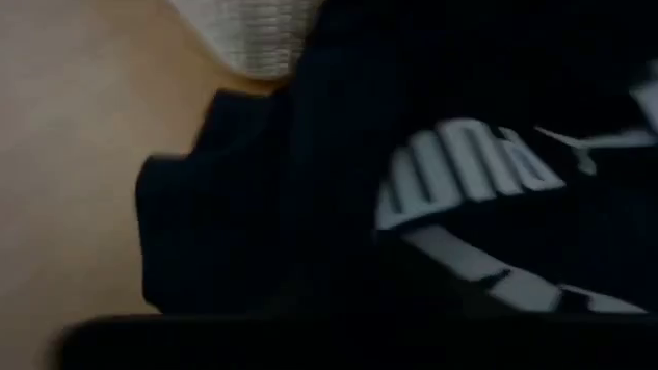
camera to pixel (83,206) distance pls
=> 10.5 cm.
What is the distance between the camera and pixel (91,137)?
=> 11.2 cm.
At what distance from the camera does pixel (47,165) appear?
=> 10.7 cm.
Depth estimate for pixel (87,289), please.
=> 9.7 cm.
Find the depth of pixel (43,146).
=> 10.9 cm.
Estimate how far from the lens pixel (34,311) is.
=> 9.3 cm.
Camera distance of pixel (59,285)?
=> 9.6 cm.
